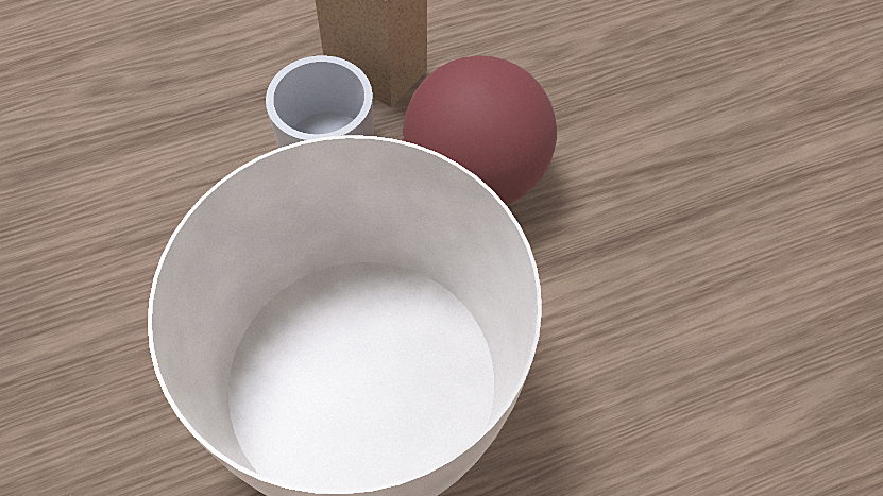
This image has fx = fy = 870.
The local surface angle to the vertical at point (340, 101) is 2°.
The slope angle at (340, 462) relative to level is 0°.
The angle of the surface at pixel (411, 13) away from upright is 0°.
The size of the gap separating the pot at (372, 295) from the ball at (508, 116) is 19 millimeters.
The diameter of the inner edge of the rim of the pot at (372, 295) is 125 millimeters.
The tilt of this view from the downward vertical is 28°.
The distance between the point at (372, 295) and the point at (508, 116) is 96 millimeters.
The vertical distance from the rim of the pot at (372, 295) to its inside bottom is 82 millimeters.
